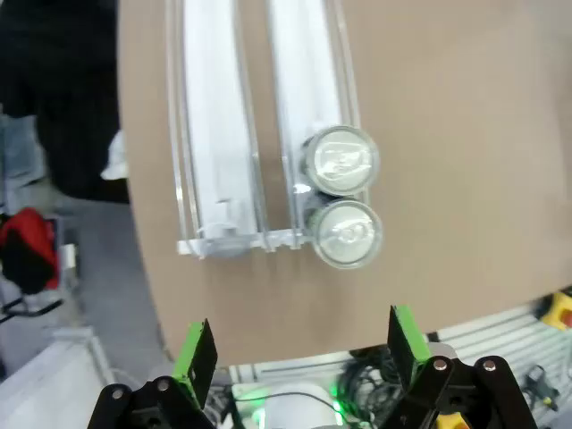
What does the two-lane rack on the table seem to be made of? Clear and white plastic
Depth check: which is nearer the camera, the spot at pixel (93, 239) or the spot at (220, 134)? the spot at (220, 134)
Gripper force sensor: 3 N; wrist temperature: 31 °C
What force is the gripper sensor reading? The gripper force sensor reads 3 N.
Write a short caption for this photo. A robot gripper hovers near a two-lane rack and a pair of round-topped containers.
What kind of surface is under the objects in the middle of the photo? They are on a plain, light brown tabletop.
